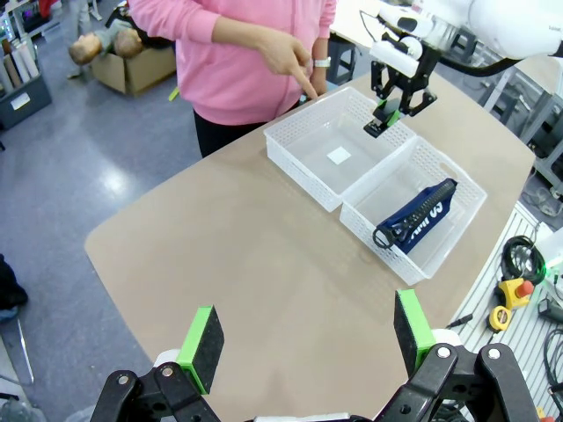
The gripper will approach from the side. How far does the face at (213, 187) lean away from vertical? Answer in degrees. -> 90 deg.
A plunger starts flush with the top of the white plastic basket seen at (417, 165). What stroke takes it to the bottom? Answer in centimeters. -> 7.1cm.
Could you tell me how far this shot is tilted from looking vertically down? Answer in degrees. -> 32 deg.
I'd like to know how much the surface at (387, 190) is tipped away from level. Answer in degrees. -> 1 deg.
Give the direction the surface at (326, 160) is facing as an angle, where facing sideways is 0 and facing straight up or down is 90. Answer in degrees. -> 89 deg.
